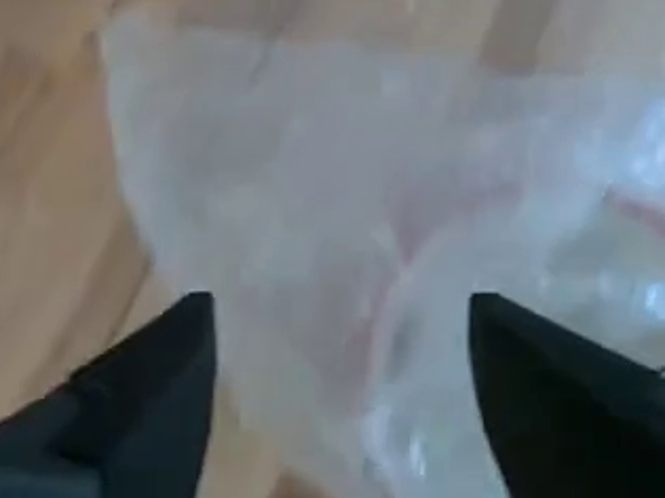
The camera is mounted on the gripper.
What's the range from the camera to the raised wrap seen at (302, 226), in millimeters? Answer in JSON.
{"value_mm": 244}
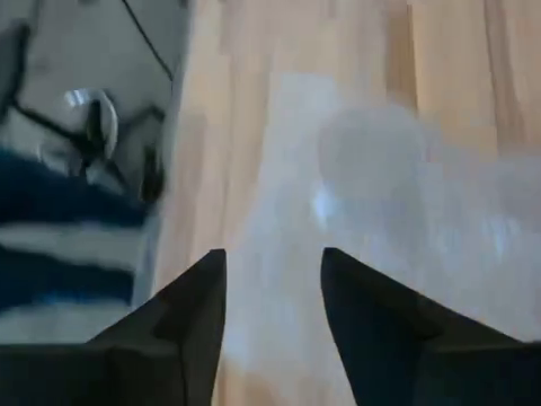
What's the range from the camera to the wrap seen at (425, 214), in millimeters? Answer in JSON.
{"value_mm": 375}
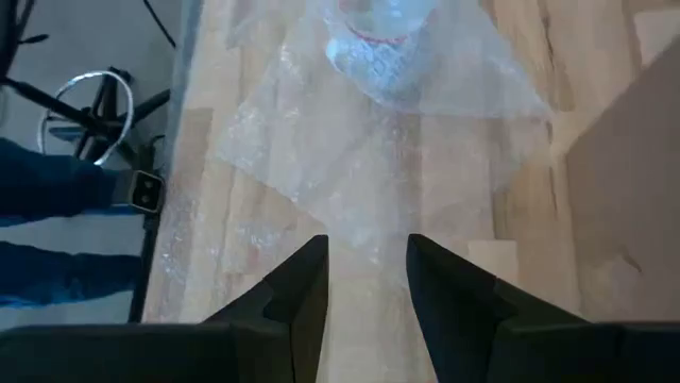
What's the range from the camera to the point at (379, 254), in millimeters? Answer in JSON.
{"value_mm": 353}
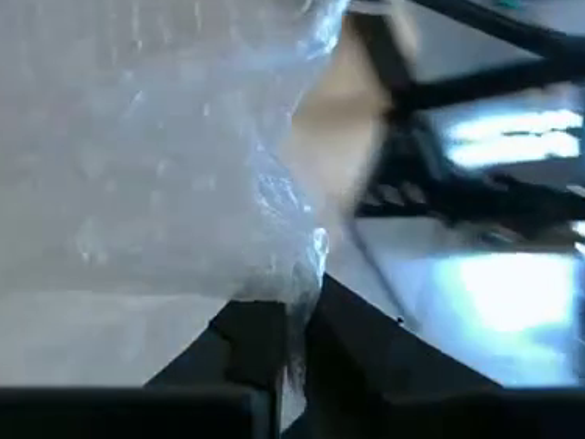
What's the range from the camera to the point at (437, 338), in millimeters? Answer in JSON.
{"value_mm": 2801}
